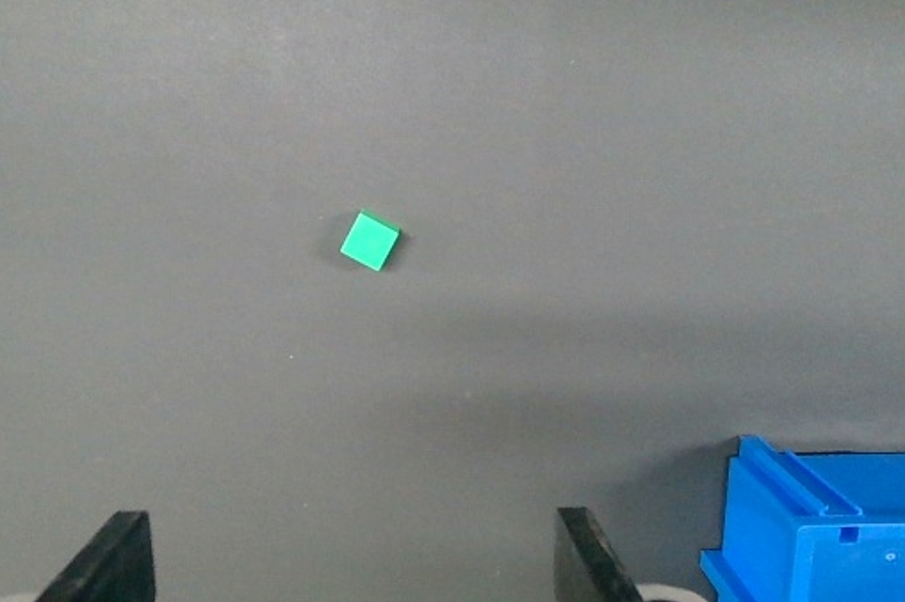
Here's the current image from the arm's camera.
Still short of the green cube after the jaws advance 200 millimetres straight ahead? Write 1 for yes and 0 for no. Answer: 1
